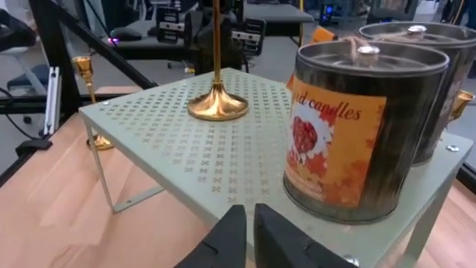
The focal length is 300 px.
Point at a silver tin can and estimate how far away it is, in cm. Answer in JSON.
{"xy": [366, 87], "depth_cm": 13.3}
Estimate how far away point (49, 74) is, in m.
0.64
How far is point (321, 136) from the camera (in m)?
0.15
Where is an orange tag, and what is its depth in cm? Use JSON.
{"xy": [323, 36], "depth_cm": 19.7}
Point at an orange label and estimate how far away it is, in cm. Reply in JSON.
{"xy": [336, 118], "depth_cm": 14.6}
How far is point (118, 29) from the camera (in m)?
1.10
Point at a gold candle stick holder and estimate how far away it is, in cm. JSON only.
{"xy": [82, 62], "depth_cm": 48.3}
